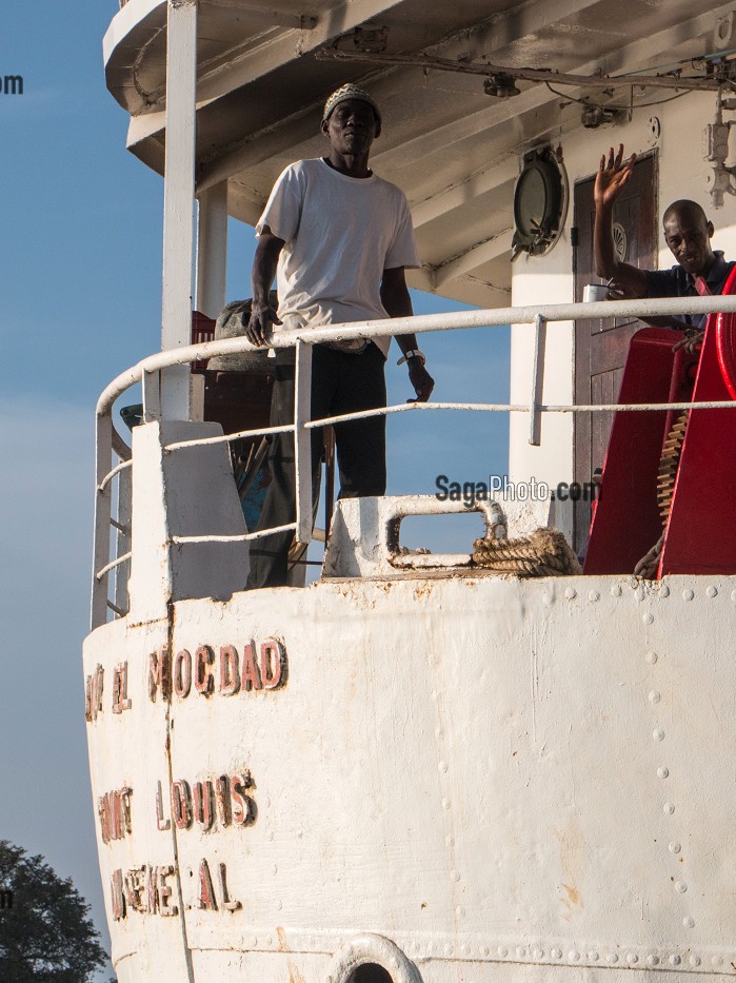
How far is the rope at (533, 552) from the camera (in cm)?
1282.0
